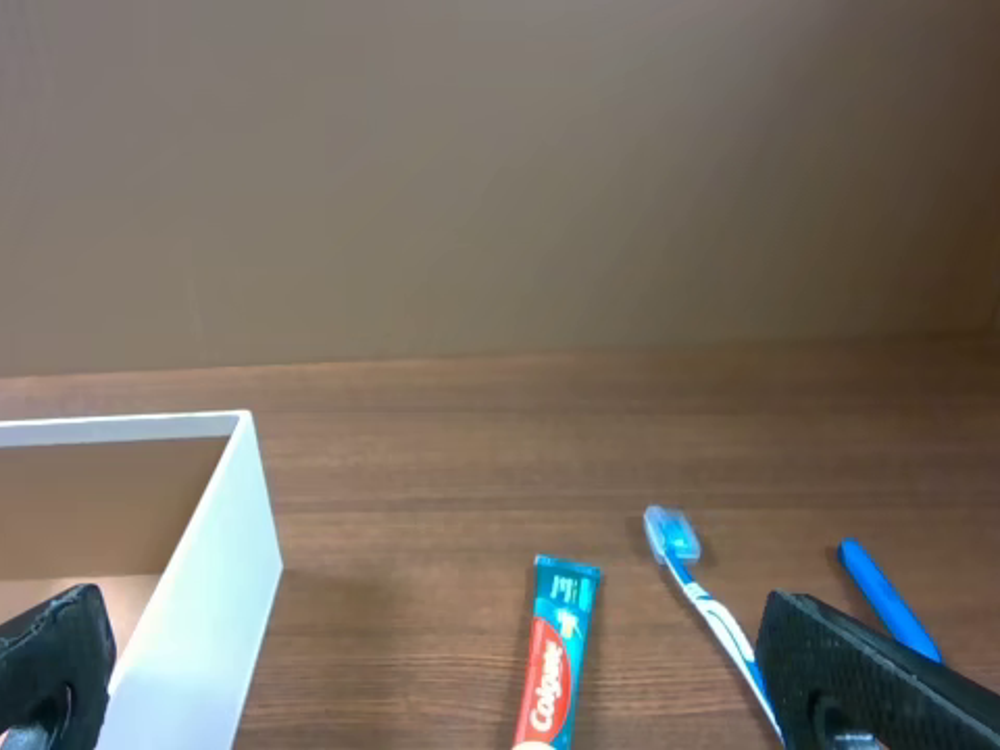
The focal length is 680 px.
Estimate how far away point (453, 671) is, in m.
0.311
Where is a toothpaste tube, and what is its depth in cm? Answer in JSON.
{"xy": [567, 580], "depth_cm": 34.8}
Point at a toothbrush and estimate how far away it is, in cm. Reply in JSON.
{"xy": [673, 540], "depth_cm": 37.2}
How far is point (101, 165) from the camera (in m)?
0.547
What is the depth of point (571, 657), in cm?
29.7
